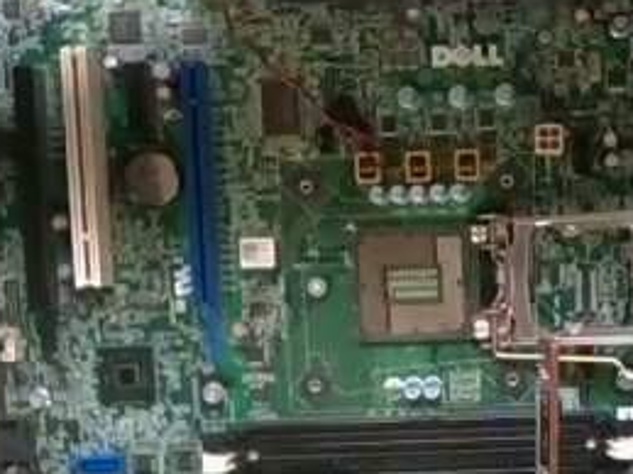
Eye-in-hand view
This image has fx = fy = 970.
- From the camera, how far is the green motherboard at (x=304, y=226)? A rough figure will do.
- about 37cm
- Where along the depth axis is the point at (x=419, y=467), counting from the camera? A rough figure will do.
- about 36cm
- Could you check if the point at (x=367, y=184) is closer to the camera than 50cm?
- yep
- What's the distance to the point at (x=304, y=94) from the camera position? A rough figure will do.
- about 37cm
